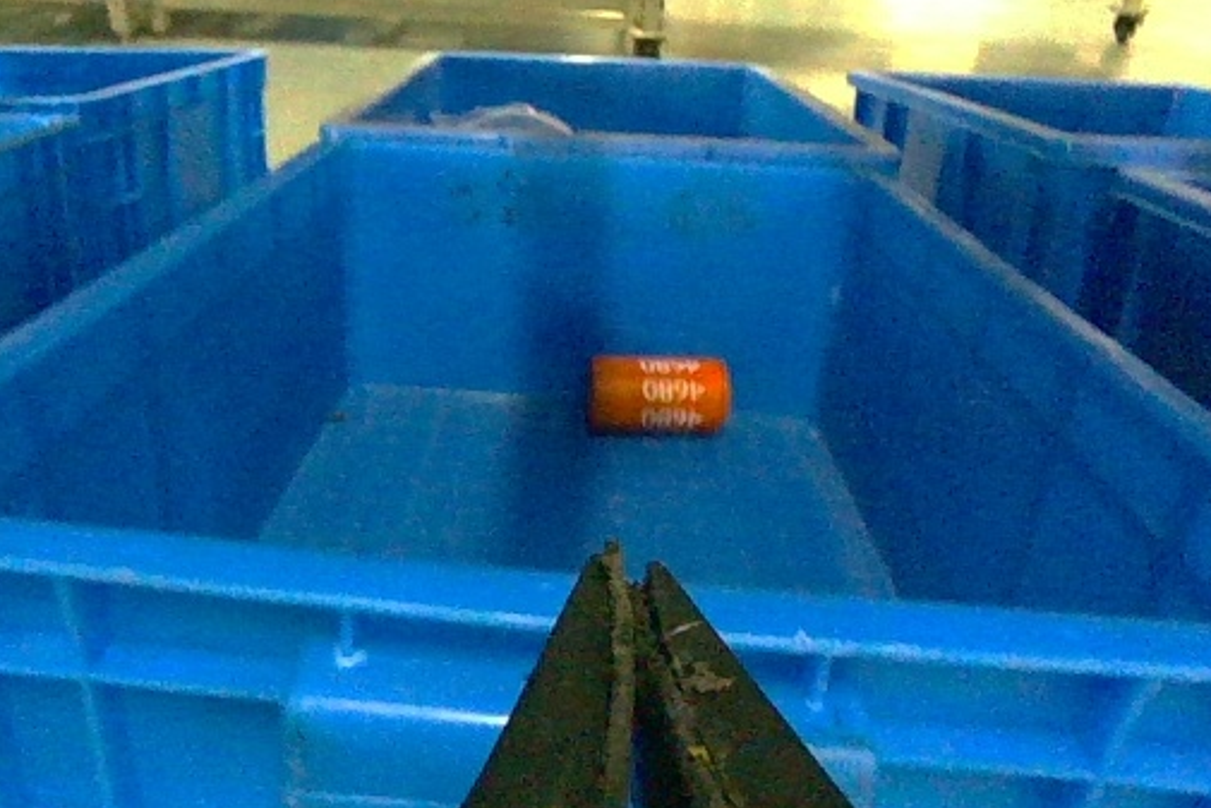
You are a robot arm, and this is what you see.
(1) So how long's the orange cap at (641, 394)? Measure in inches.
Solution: ~3.1in
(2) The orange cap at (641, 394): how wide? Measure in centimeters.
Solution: ~4.2cm
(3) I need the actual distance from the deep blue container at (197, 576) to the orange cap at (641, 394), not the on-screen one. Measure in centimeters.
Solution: ~39.3cm
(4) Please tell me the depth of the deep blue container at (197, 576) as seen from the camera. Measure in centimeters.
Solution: ~16.6cm
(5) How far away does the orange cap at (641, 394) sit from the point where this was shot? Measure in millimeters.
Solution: ~538mm
